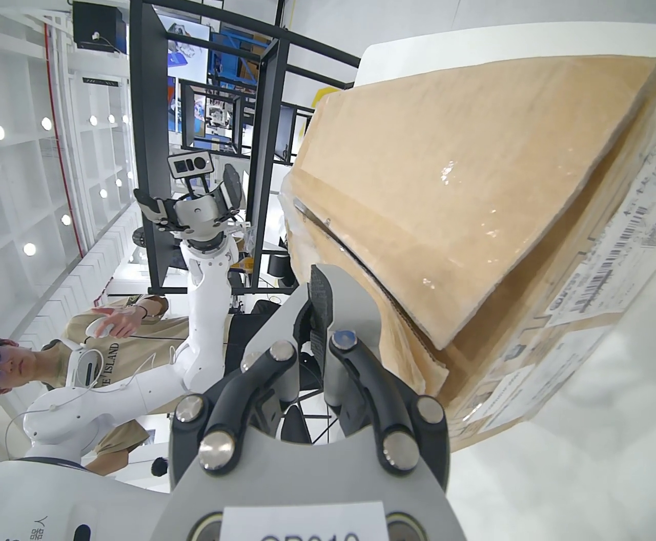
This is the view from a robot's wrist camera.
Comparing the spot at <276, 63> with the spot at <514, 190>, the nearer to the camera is the spot at <514, 190>.
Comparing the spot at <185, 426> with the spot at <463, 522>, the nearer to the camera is the spot at <185, 426>.
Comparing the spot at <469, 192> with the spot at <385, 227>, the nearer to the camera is the spot at <469, 192>.
